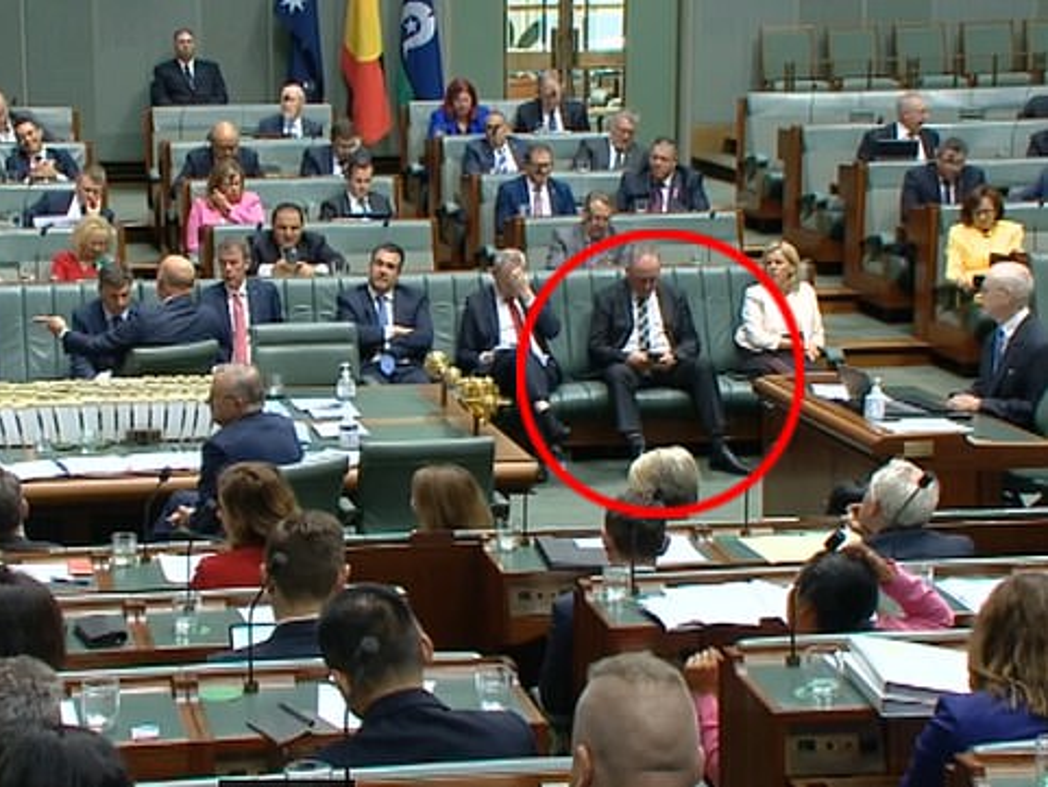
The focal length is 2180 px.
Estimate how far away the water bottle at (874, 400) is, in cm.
825.0
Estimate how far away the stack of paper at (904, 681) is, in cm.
432.8
